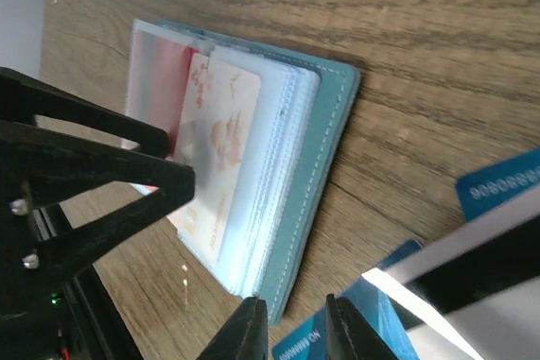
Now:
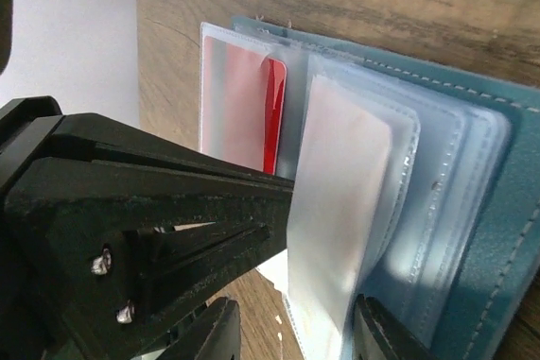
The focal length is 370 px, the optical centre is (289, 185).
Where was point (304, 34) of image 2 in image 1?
[214, 34]
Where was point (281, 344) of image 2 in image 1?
[186, 289]
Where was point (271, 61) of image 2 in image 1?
[190, 49]
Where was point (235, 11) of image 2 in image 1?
[157, 22]
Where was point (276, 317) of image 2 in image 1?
[182, 267]
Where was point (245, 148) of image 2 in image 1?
[164, 118]
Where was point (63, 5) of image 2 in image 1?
out of view
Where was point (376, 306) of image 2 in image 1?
on the gripper
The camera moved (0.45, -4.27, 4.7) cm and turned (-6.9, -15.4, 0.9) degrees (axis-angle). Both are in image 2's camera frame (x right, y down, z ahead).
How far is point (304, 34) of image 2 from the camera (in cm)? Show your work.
Same point in image 1: (214, 34)
Lens distortion: small
With the camera's turn undone = (214, 34) rotated by (6.9, 15.4, -0.9) degrees = (310, -17)
Shift in y = -17 − 34 = -51 px
Pixels from centre = -17 − 185 = -202 px
Depth = (focal length × move down − pixels from centre × move ahead) ÷ shift = (370 × (-4.27) − (-202) × 4.7) ÷ (-51) = (-1579.9 − (-949.4)) ÷ (-51) = -630.5 ÷ (-51) = 12.4 cm
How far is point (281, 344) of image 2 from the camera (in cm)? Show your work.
Same point in image 1: (186, 289)
Lens distortion: small
With the camera's turn undone = (186, 289) rotated by (6.9, 15.4, -0.9) degrees = (291, 240)
Shift in y = 240 − 344 = -104 px
Pixels from centre = 240 − 185 = 55 px
Depth = (focal length × move down − pixels from centre × move ahead) ÷ shift = (370 × (-4.27) − 55 × 4.7) ÷ (-104) = (-1579.9 − 258.5) ÷ (-104) = -1838.4 ÷ (-104) = 17.7 cm
